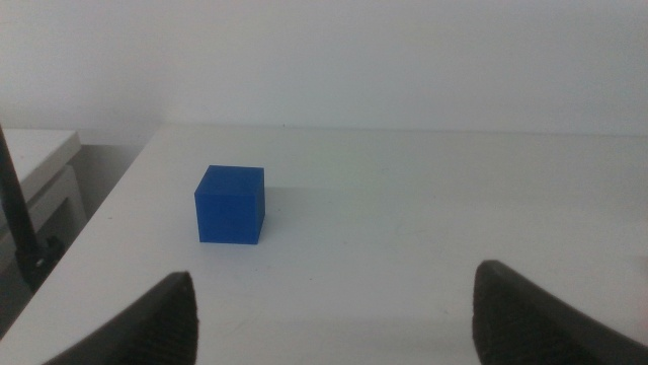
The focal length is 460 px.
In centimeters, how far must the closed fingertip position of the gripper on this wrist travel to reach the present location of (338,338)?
21.9

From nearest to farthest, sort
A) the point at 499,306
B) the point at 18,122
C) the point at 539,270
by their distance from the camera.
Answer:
the point at 499,306 < the point at 539,270 < the point at 18,122

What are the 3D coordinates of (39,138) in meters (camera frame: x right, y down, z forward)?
(-0.381, -0.061, 0.608)

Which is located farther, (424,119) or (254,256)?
(424,119)

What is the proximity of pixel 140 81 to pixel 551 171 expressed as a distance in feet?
1.777

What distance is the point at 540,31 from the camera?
0.586 metres

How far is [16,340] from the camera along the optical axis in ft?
1.038

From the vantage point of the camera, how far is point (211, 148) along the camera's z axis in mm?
592

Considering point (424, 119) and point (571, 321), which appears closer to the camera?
point (571, 321)

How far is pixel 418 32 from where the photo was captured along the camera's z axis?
58.8cm

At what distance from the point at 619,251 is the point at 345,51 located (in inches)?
15.12

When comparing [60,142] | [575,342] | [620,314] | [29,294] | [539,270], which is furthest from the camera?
[60,142]

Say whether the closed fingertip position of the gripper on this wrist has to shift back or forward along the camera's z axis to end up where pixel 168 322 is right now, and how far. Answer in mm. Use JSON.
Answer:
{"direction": "back", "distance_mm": 19}

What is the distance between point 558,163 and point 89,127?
24.95 inches

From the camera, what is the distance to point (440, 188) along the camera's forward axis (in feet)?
1.680

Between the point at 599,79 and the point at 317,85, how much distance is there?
1.237 ft

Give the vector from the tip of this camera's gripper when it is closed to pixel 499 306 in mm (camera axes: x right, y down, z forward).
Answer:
(34, -2, -18)

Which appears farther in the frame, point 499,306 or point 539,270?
point 539,270

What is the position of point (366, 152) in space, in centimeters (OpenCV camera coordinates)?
(4.8, -4.2, 58.9)

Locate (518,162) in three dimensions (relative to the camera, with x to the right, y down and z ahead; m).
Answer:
(0.235, -0.027, 0.569)

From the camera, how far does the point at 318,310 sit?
346mm

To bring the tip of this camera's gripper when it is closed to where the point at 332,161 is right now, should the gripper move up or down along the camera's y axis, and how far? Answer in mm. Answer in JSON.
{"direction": "up", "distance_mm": 57}

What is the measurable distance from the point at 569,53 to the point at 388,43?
23.6 centimetres

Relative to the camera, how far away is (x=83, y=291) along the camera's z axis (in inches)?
14.19

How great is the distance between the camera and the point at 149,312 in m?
0.094

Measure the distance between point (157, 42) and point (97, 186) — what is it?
0.252 meters

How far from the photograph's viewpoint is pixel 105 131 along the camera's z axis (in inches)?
26.01
